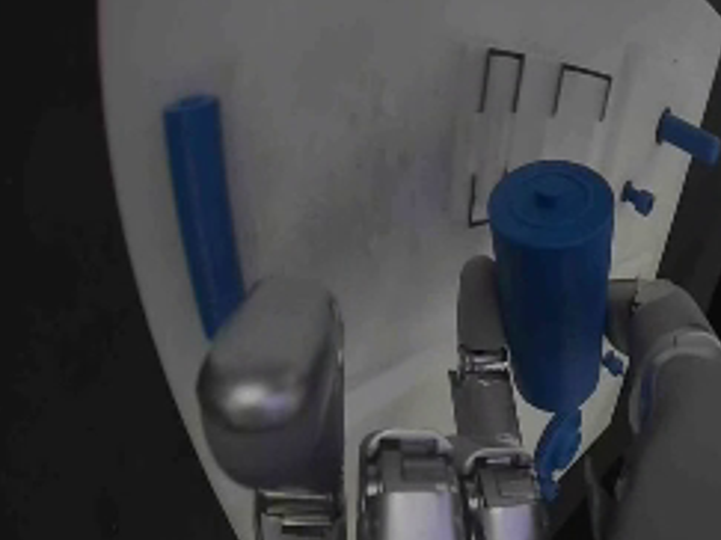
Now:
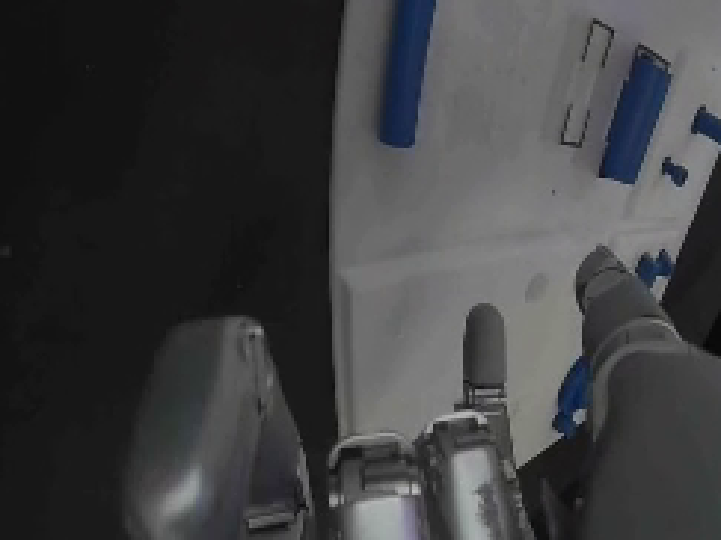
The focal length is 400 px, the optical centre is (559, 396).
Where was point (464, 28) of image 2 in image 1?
[292, 131]
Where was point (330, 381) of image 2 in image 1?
out of view
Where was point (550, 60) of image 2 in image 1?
[437, 121]
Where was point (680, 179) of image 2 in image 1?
[646, 206]
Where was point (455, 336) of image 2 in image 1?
hidden
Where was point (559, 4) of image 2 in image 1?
[435, 43]
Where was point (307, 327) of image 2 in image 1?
[204, 525]
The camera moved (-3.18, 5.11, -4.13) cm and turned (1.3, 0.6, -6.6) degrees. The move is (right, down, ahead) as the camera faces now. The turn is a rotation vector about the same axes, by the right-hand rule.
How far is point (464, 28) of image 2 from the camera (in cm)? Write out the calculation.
In image 1: (292, 131)
Lens distortion: too large to triangulate
Estimated depth ≈ 13.2 cm
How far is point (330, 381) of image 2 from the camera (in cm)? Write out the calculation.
In image 1: out of view, so can't triangulate
Estimated depth ≈ 18.0 cm
